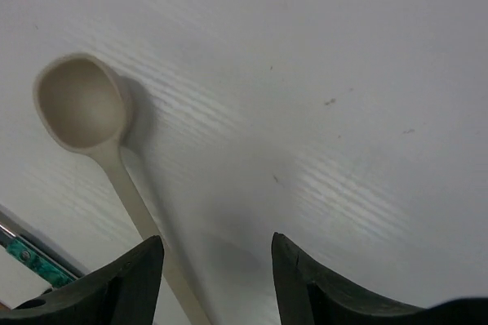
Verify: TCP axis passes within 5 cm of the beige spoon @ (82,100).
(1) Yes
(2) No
(2) No

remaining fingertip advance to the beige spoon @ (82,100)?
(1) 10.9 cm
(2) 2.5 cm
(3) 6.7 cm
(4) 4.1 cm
(3) 6.7 cm

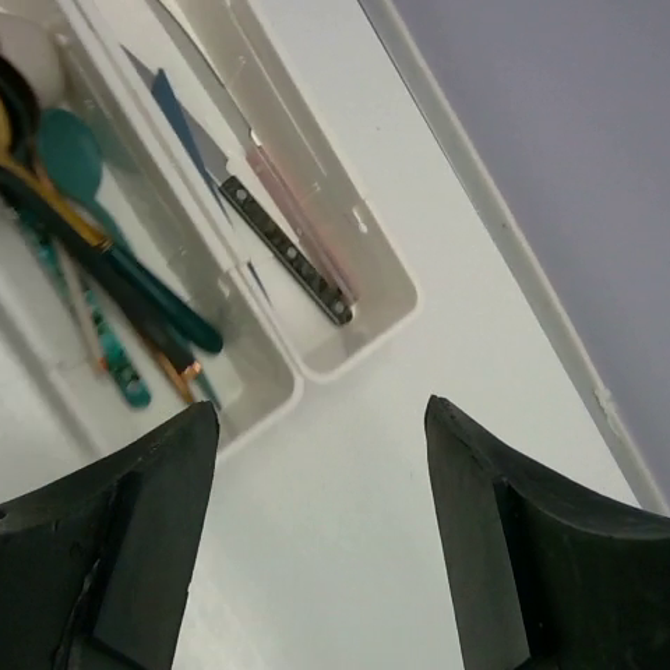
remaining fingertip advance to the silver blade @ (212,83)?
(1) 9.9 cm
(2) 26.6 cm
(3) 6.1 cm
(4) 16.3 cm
(2) 26.6 cm

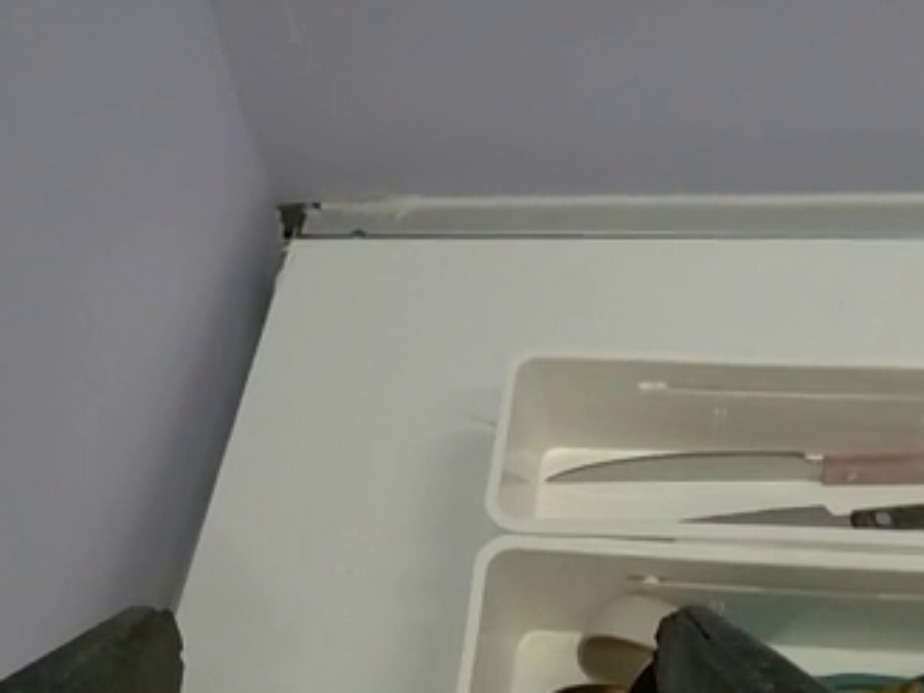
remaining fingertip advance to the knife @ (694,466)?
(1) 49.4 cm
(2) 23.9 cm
(2) 23.9 cm

